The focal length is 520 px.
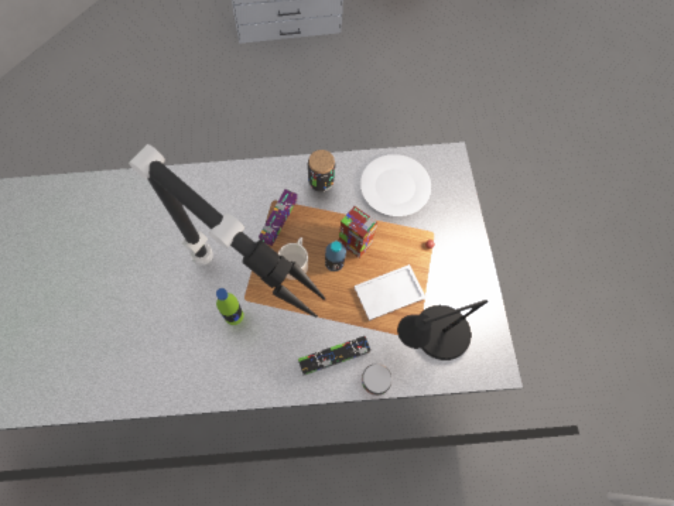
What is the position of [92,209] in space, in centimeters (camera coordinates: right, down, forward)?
(-81.6, -14.4, 167.1)

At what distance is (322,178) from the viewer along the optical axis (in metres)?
1.643

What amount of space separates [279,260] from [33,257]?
972mm

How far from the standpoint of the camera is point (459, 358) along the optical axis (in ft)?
5.078

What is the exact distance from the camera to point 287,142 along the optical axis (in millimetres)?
2841

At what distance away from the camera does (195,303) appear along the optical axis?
157.2cm

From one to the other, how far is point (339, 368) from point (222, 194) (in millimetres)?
687

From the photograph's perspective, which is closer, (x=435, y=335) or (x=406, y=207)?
(x=435, y=335)

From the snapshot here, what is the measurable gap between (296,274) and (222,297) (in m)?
0.271

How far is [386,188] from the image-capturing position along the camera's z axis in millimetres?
1739

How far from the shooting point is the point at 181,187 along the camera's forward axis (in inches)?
43.23

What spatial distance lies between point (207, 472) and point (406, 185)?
1.487 m

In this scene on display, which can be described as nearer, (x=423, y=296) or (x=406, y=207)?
(x=423, y=296)

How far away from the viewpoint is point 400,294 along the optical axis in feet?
5.272

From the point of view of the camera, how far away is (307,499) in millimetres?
2202

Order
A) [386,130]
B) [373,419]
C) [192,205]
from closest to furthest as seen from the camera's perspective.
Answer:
[192,205], [373,419], [386,130]

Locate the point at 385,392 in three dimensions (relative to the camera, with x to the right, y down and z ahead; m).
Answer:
(0.133, 0.387, 1.471)
